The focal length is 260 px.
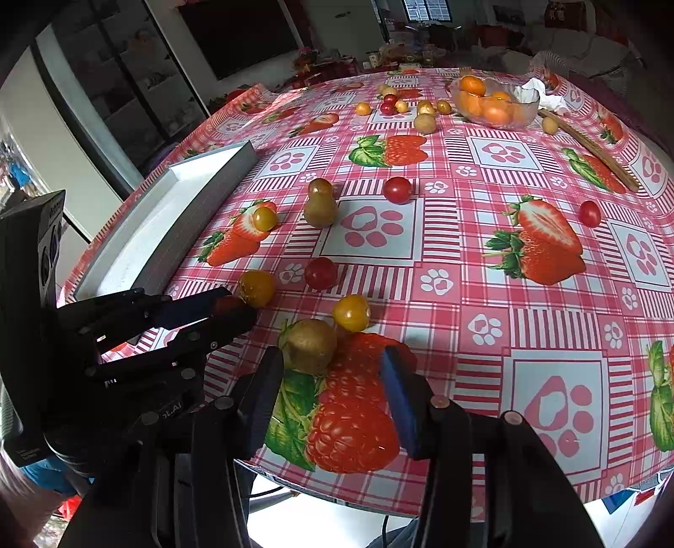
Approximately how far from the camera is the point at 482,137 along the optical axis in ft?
0.719

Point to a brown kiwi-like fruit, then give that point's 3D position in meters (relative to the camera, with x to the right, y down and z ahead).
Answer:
[311,346], at (-0.009, 0.028, 0.121)

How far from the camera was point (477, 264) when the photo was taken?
141 mm

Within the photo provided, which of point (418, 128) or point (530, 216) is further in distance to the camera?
point (418, 128)

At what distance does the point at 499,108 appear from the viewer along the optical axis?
189 millimetres

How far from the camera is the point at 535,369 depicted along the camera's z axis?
0.096 m

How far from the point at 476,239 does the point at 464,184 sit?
0.210 ft

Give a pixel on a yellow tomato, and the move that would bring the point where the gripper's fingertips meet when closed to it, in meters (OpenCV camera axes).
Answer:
[351, 312], offset (0.010, -0.024, 0.002)

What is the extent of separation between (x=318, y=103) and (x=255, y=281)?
47.5cm

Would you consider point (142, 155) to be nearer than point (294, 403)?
No

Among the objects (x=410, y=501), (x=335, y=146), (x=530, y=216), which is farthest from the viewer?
(x=335, y=146)

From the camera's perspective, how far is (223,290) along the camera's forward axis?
0.171m

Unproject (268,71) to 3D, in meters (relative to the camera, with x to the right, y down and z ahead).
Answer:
(-0.739, -2.611, 2.258)

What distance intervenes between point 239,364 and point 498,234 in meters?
0.192

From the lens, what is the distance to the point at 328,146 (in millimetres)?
286

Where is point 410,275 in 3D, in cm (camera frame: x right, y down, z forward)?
(4.9, -0.8, 15.1)

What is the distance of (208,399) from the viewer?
141 millimetres

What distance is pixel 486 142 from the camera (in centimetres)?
21.3

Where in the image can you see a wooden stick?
[590, 148]

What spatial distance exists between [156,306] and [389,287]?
0.486 feet
